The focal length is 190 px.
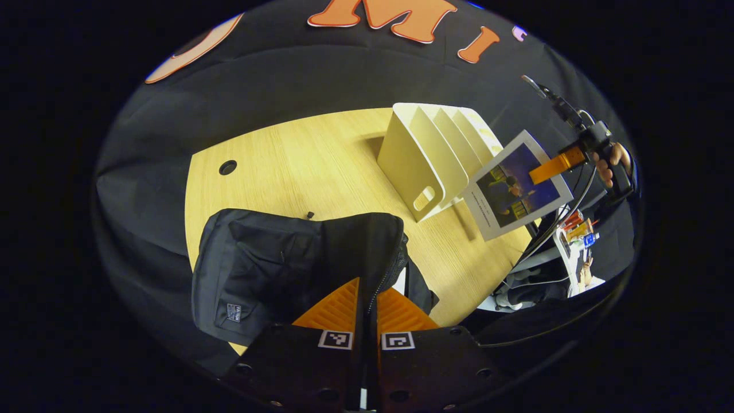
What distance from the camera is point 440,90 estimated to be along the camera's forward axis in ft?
1.90

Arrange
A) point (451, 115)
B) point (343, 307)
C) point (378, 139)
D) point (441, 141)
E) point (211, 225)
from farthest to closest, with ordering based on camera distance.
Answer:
point (378, 139) > point (451, 115) > point (441, 141) > point (211, 225) > point (343, 307)

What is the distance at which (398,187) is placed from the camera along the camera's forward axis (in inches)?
17.65

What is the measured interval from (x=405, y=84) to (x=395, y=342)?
2.583 ft

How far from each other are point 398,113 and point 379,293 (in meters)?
0.38

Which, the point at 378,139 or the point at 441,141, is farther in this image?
the point at 378,139

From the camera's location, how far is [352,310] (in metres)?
0.09

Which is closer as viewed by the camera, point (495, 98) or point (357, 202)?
point (357, 202)

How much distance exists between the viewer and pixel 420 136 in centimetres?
41.3

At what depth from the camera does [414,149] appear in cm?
33.6

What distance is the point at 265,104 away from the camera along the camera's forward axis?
0.40 m

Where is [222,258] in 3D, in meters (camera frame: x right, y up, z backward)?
(-0.270, -0.104, -0.260)

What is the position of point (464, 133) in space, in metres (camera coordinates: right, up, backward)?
(0.314, 0.275, -0.471)

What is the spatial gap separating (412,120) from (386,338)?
0.48 m

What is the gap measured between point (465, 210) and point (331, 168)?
0.41m

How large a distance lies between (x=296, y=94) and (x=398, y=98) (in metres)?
0.41

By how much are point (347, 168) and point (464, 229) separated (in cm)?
36.9

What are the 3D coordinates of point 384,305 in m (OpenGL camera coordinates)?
(0.012, -0.067, -0.100)

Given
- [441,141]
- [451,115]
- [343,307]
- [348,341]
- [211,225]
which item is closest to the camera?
[348,341]

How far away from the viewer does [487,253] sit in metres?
0.43

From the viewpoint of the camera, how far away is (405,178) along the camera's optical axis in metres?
0.41

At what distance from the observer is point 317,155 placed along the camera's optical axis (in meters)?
0.48

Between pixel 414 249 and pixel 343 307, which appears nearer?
pixel 343 307
